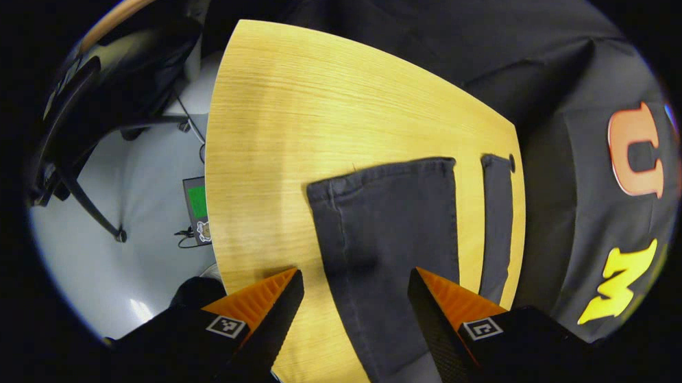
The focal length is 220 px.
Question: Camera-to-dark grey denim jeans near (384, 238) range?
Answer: about 20.3 cm

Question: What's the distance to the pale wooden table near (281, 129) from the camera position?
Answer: about 16.4 cm

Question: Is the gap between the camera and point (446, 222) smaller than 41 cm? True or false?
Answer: true

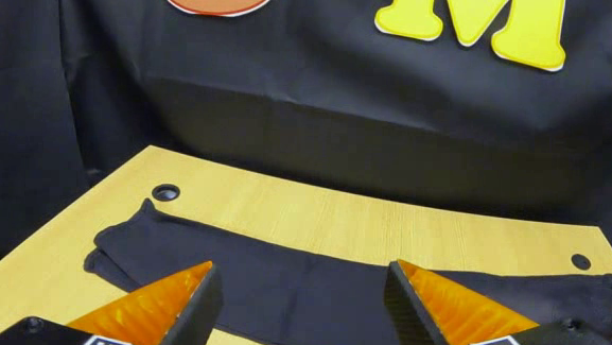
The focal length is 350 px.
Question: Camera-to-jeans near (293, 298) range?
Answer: about 44.6 cm

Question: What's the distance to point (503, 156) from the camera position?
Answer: about 55.9 cm

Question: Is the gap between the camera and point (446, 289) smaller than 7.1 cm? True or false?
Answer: false

